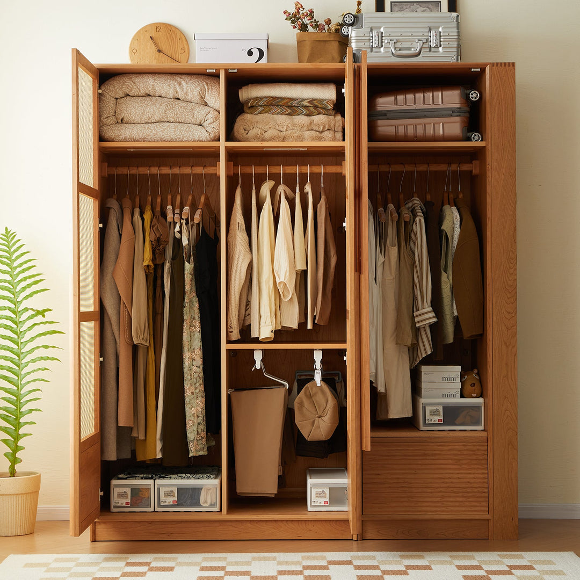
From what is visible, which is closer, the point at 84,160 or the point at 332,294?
the point at 84,160

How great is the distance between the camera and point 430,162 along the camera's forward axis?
10.9 ft

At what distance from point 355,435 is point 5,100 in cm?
268

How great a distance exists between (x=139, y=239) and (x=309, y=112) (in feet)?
3.57

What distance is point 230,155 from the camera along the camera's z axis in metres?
3.19

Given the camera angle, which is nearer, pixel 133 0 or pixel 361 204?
pixel 361 204

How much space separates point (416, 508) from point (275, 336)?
1.14 meters

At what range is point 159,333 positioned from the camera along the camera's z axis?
3.10 meters

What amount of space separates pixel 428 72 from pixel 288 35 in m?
0.84

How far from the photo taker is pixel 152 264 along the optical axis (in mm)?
3023

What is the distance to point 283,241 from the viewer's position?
2971mm

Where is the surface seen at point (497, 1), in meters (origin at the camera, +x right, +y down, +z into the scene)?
(1.18, -1.64, 3.39)

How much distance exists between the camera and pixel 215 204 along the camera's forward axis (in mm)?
3367

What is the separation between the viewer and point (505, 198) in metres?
2.96

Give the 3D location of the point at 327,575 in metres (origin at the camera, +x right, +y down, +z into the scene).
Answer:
(0.16, 1.23, 2.57)

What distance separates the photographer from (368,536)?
3006 mm

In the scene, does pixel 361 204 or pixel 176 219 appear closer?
pixel 361 204

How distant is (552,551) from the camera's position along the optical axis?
9.39 feet

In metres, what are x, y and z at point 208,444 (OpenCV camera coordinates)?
(-0.44, 0.83, 3.21)

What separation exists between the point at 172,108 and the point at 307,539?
227 centimetres

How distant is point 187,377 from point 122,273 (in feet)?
2.02
